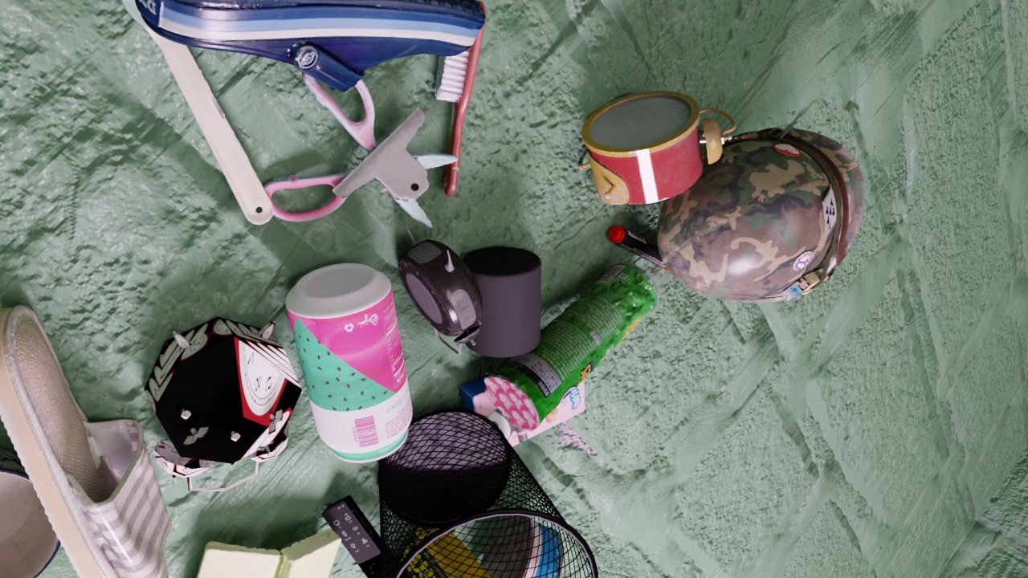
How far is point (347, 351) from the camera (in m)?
0.609
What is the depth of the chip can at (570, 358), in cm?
79.8
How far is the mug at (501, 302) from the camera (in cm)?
74.9
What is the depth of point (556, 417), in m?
0.821
